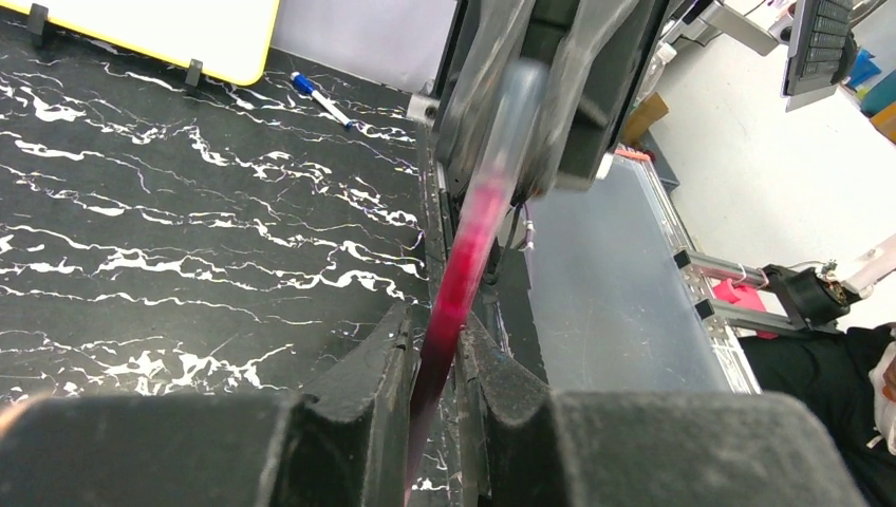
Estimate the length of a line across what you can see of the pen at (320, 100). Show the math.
True size ~ 10.8 cm
Edges: (292, 73), (348, 127)
Apparent size = sqrt((348 - 292)**2 + (127 - 73)**2) = 78 px
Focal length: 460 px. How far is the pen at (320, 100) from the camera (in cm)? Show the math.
Depth = focal length * true size / apparent size = 460 * 10.8 / 78 = 63.7 cm
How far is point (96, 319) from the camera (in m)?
0.376
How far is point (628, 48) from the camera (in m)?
0.157
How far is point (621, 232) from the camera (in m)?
0.842
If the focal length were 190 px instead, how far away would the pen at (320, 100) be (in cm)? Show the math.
Depth = focal length * true size / apparent size = 190 * 10.8 / 78 = 26.3 cm
